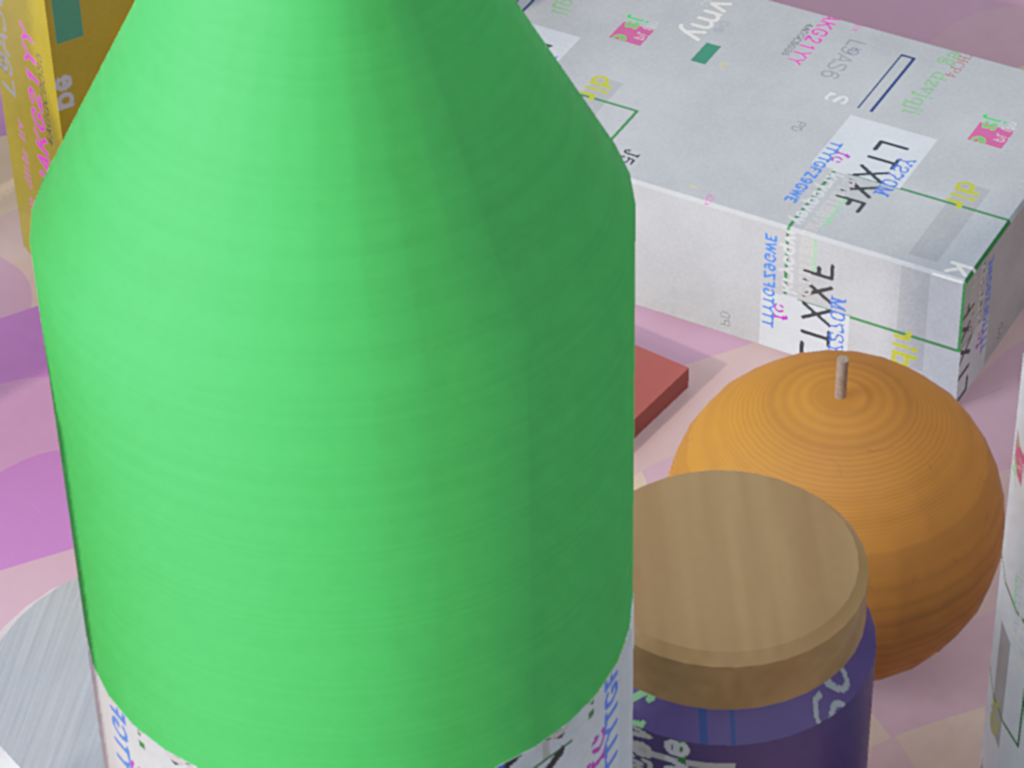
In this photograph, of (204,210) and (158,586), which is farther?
(158,586)

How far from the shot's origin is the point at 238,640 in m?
0.46

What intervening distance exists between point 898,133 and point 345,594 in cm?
39.1

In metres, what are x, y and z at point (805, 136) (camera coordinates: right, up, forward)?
(0.075, 0.063, 0.808)

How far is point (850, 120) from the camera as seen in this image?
2.667ft

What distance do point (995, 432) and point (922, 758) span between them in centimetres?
11.4

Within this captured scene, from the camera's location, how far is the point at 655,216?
79.7cm

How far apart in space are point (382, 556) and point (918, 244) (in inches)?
13.86

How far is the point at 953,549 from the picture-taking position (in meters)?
0.67

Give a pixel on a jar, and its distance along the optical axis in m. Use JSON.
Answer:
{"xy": [748, 627], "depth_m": 0.587}

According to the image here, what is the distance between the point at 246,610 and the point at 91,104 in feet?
0.25

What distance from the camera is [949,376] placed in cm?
77.9

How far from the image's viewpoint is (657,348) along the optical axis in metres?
0.81

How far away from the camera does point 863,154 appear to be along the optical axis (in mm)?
801

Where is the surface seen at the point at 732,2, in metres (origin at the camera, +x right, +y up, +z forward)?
(0.060, 0.103, 0.858)

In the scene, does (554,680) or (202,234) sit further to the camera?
(554,680)

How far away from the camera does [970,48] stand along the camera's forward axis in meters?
0.91

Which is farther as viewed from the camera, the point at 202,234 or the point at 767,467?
the point at 767,467
